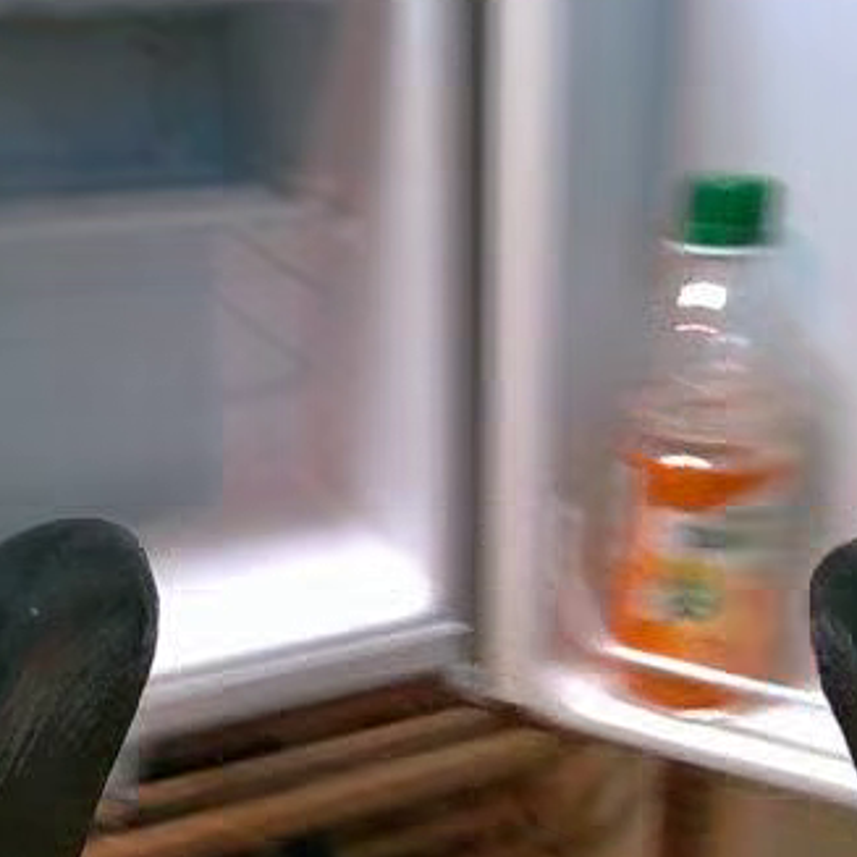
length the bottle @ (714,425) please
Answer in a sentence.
From one end to the other, the bottle @ (714,425) is roughly 17.3 cm.
